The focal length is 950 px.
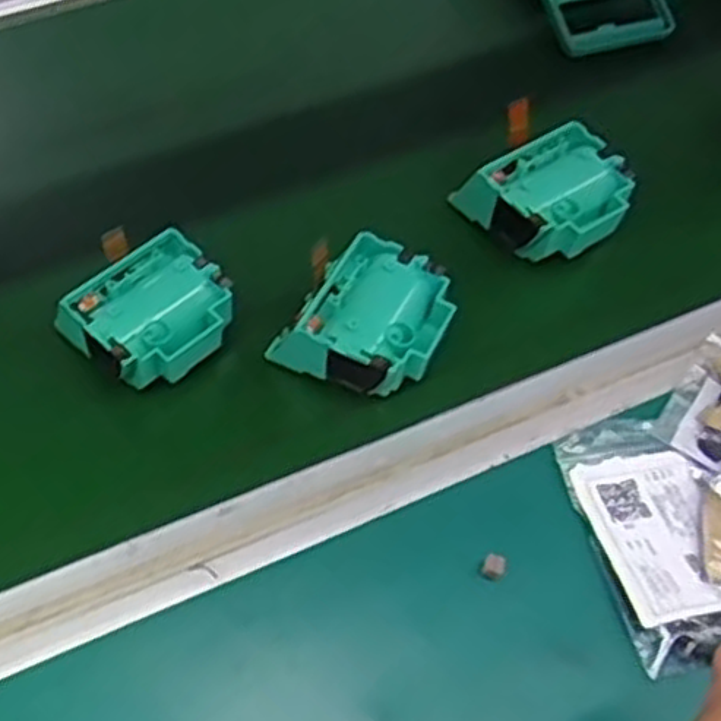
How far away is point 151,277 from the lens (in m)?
0.478

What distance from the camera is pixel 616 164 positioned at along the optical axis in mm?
543

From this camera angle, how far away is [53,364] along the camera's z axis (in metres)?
0.495

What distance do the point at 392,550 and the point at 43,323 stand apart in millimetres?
225

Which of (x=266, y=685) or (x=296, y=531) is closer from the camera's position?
(x=266, y=685)

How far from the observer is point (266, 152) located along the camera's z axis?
0.642 meters

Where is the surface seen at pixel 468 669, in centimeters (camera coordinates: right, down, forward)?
(4.4, 13.0, 41.3)

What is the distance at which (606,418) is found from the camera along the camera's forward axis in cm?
48.9

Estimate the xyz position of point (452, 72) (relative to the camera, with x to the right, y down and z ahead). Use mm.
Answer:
(61, -196, 656)

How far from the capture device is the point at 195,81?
2.149 ft

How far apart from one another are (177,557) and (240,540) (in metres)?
0.030

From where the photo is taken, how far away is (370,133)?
0.646 metres

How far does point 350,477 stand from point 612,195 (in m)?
0.222

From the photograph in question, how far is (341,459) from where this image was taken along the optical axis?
1.515 ft

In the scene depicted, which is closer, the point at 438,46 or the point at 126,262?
the point at 126,262

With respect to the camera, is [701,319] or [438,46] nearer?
[701,319]

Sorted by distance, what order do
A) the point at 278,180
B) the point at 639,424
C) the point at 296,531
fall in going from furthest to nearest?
the point at 278,180 → the point at 639,424 → the point at 296,531

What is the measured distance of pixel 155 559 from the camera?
0.428 m

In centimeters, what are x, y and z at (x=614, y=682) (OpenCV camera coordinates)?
(10.4, 13.4, 41.4)

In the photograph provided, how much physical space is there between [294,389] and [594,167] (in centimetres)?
21.1

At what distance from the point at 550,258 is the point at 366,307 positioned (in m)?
0.129

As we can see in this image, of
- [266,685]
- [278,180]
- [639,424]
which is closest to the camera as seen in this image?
[266,685]

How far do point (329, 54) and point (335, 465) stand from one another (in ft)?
1.133
